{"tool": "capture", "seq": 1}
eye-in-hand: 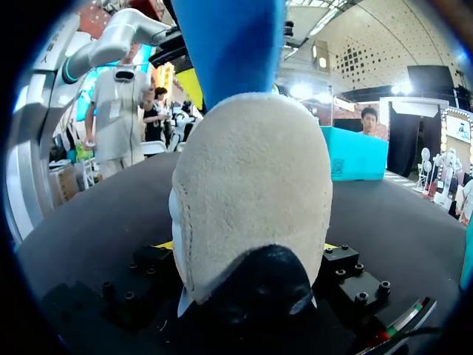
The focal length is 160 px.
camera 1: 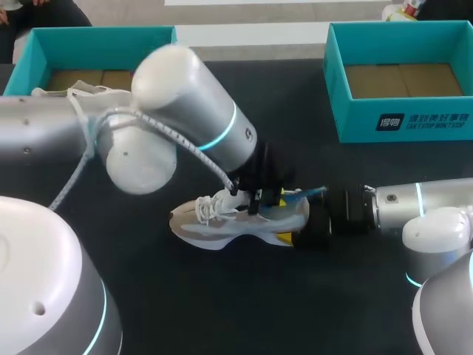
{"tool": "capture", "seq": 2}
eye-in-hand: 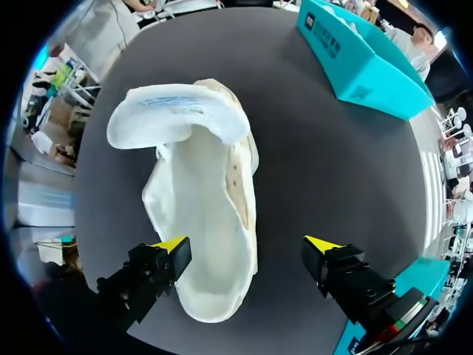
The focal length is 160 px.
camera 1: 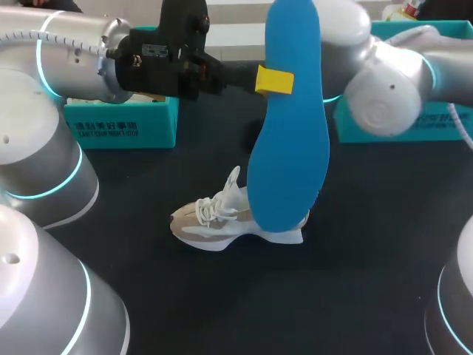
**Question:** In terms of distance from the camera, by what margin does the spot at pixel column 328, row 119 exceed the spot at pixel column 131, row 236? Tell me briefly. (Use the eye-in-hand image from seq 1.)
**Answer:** Something like 492.7cm.

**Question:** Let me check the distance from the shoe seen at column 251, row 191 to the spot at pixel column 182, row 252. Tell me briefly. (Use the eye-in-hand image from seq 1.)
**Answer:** Around 3.6cm, point to point.

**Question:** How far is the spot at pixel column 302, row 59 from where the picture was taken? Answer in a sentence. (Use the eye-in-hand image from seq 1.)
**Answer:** Its depth is about 463.3cm.

